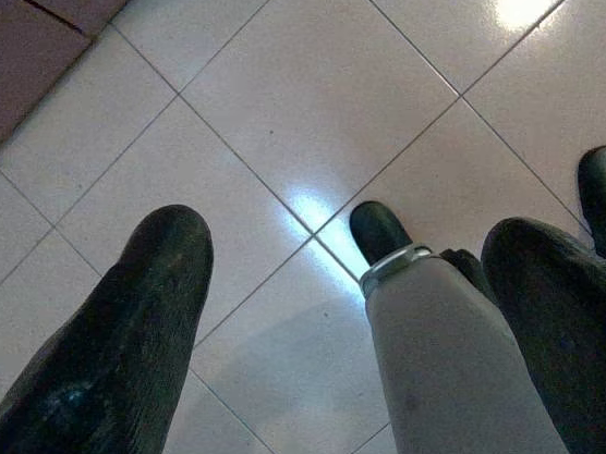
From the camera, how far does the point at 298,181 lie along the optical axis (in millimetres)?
641

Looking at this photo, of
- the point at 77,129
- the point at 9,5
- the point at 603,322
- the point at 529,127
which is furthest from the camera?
the point at 77,129

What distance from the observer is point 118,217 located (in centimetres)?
68.2

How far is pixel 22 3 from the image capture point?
47.9 cm

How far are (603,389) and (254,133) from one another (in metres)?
0.61

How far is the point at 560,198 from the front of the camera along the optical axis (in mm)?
597

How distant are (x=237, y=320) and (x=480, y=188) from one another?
40.9 cm

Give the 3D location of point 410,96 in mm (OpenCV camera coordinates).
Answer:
(150, -183, 604)

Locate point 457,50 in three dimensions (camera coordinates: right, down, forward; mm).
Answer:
(212, -243, 588)

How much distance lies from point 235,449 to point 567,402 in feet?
2.41

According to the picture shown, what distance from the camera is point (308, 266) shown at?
0.66 m

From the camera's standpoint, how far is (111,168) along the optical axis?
0.67 meters

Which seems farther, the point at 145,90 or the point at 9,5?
the point at 145,90

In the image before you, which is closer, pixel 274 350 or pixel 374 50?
pixel 374 50

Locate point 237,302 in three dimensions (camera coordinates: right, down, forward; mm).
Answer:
(-100, 114, 676)

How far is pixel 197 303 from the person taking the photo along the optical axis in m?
0.10

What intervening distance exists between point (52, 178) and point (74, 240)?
101 mm

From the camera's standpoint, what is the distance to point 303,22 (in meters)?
0.61

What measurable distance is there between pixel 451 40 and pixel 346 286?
0.38 meters

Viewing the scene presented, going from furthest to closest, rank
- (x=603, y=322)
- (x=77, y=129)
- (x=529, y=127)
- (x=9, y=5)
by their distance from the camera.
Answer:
1. (x=77, y=129)
2. (x=529, y=127)
3. (x=9, y=5)
4. (x=603, y=322)

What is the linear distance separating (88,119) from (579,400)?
724 mm

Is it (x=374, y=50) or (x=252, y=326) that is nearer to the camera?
(x=374, y=50)

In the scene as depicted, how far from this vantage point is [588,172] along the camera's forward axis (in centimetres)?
58.4
